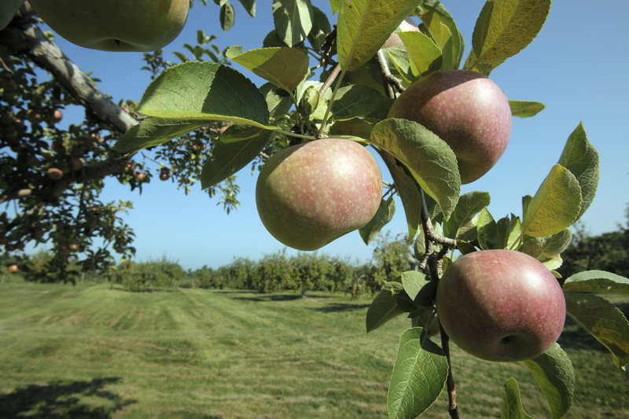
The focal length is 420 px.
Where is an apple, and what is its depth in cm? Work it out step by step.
Position in the image: (501, 306)
Edges: (438, 288), (564, 321)
Size in the image = √((564 − 438)² + (321 − 288)²) = 130 px
Actual size ≈ 8.0 cm
Distance = focal length × actual size / size in the image = 420 × 8.0 / 130 = 25.8 cm
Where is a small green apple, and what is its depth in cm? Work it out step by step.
Position in the image: (318, 192)
Edges: (259, 214), (378, 168)
Size in the image = √((378 − 259)² + (214 − 168)²) = 128 px
Actual size ≈ 7.4 cm
Distance = focal length × actual size / size in the image = 420 × 7.4 / 128 = 24.3 cm
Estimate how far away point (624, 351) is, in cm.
28.5
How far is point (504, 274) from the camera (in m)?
0.26
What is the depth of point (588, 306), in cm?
29.0
